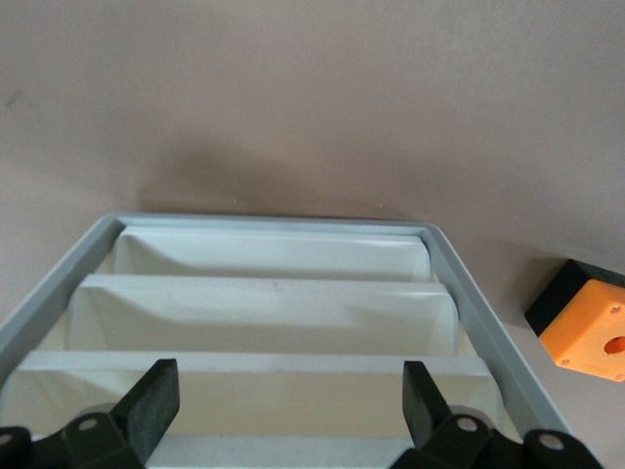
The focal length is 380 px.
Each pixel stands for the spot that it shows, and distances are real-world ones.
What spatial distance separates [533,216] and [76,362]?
13.82 inches

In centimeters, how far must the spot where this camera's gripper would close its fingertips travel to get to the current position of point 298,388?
4.2

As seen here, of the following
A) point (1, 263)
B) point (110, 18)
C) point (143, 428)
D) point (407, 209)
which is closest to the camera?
point (143, 428)

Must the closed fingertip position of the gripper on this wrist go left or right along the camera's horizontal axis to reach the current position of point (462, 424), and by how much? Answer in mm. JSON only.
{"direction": "right", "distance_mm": 52}

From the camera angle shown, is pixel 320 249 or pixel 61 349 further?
pixel 320 249

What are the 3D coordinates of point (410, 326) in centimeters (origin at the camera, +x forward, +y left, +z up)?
(27.0, -6.8, -6.3)

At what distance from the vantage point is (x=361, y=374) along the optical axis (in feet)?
0.65

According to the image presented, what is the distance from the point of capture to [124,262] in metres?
0.30

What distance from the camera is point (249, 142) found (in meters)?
0.30

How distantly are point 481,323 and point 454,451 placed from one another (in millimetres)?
153

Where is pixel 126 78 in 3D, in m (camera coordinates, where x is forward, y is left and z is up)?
(0.274, 0.138, 0.117)

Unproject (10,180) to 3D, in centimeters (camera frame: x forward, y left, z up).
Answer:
(31.7, 25.8, 4.9)

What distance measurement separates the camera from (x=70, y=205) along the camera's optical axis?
328 mm

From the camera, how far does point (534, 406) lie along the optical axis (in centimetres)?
18.2

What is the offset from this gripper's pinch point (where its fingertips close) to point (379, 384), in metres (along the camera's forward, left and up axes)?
(0.037, -0.044, -0.015)

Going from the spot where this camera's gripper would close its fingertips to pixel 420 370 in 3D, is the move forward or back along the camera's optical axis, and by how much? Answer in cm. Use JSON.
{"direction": "back", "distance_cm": 2.4}

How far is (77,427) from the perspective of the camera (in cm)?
10.2

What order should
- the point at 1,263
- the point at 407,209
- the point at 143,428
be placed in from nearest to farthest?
1. the point at 143,428
2. the point at 407,209
3. the point at 1,263

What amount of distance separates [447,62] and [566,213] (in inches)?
6.78

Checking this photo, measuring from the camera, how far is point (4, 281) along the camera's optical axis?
0.37 m

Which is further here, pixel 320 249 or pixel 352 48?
pixel 320 249

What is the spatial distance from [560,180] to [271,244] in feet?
0.80

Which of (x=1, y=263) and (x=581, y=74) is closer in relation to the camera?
(x=581, y=74)

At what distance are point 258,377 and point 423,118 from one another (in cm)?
21.7

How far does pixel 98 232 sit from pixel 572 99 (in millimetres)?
371

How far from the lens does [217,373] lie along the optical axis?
19.6 centimetres

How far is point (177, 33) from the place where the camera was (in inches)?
10.18
